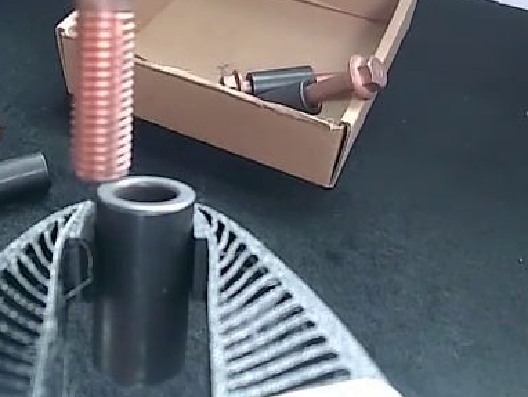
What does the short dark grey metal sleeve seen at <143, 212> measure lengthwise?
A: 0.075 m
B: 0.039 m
B

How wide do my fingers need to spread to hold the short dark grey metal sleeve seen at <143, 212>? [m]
0.018 m

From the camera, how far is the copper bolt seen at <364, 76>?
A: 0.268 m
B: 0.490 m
A

